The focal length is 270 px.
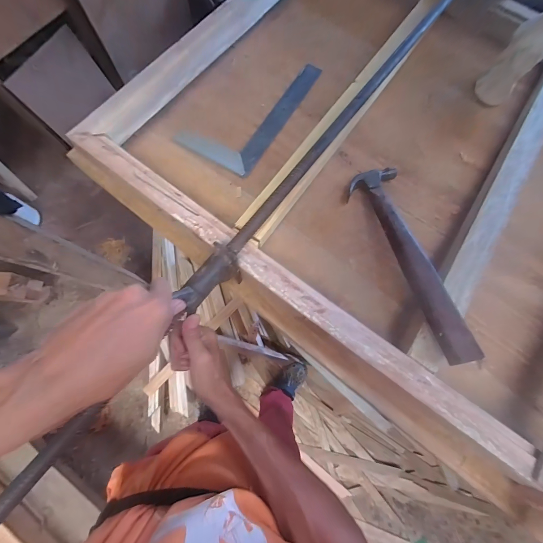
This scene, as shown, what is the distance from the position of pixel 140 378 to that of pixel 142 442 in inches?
11.84

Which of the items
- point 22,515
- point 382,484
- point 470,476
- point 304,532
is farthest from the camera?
point 382,484

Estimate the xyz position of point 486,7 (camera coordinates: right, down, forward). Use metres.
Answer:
(0.485, -0.594, 0.610)

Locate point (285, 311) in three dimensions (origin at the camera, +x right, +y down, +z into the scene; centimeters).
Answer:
(2.1, 6.1, 41.5)

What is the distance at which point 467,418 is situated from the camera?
0.331m

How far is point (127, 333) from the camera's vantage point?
0.220 m

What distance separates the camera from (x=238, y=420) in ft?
1.150

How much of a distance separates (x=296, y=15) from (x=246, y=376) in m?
1.374

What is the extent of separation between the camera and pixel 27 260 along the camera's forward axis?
25.97 inches

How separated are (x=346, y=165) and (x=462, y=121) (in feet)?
0.896

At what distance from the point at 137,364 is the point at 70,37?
6.711 ft

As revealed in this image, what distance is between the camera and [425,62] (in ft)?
1.940

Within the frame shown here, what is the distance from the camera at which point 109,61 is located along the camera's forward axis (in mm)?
1633

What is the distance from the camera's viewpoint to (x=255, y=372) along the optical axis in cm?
140.6

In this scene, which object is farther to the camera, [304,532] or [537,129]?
[537,129]

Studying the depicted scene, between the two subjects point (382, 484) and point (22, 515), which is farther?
point (382, 484)

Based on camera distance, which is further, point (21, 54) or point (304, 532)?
point (21, 54)

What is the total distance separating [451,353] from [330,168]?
35.1 centimetres

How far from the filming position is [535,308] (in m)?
0.438

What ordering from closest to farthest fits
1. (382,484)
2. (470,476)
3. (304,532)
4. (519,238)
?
(304,532) → (470,476) → (519,238) → (382,484)

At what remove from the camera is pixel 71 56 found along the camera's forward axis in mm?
1488

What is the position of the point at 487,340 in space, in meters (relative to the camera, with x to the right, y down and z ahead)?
(0.332, 0.106, 0.415)

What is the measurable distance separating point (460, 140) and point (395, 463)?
4.656 ft
